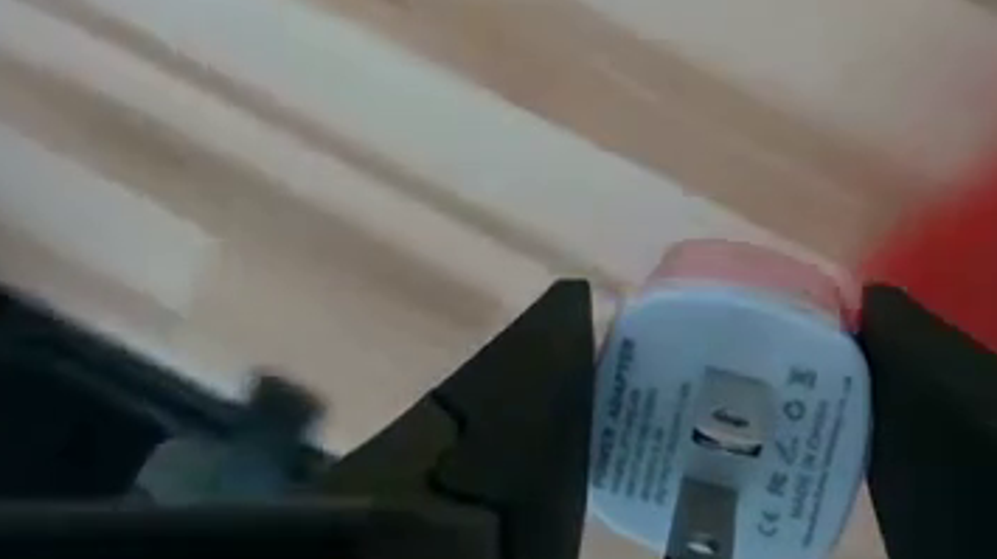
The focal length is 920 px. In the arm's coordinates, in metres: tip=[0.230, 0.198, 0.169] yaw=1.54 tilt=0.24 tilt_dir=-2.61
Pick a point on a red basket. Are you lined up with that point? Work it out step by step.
Red basket: pixel (989, 251)
Spot straight below the gripper: (727, 323)
Error right in the image ≈ 0.074 m
Error up in the image ≈ -0.033 m, after correcting for the viewing angle (in raw pixels, the point is above the landing spot)
Image right, in the arm's axes = (cos(yaw), sin(yaw)) = (cos(1.54), sin(1.54)) = (0.031, 1.000)
Image up, in the arm's axes = (-sin(yaw), cos(yaw)) = (-1.000, 0.031)
Move = error right × image right + error up × image up = 0.074 × (0.031, 1.000) + (-0.033) × (-1.000, 0.031) = (0.035, 0.073) m
Target = tip + move = (0.230, 0.198) + (0.035, 0.073) = (0.265, 0.271) m
Length of the move = √(0.035² + 0.073²) = 0.081 m
Lined up (within 0.02 m)? 0.081 ≥ 0.02, so no
